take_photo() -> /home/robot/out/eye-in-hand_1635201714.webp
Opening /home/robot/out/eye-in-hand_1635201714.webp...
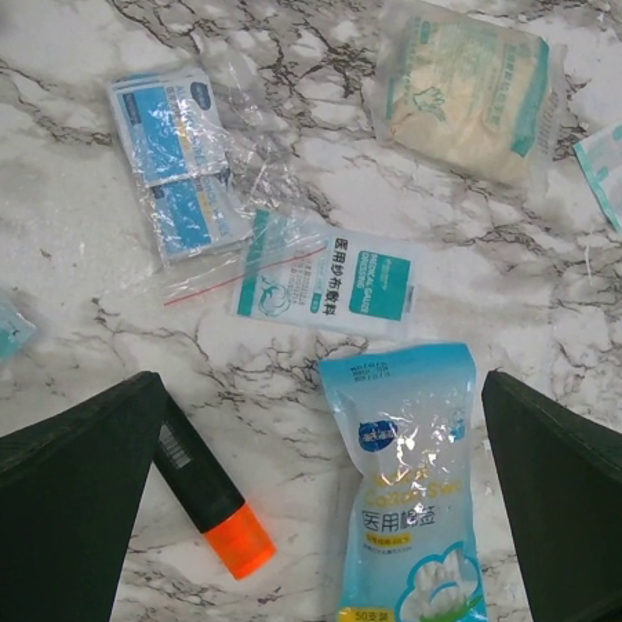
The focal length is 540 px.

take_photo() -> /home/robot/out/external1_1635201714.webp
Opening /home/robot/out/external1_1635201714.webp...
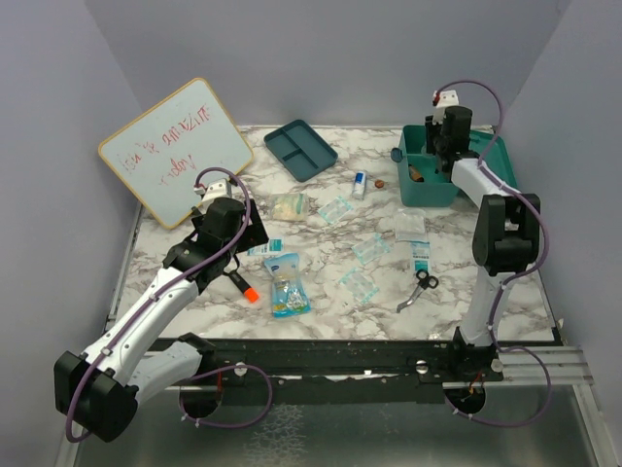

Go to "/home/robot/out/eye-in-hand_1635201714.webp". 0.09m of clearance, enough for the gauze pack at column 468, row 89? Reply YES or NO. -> NO
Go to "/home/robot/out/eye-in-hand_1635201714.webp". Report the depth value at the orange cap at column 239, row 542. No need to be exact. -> About 0.28m
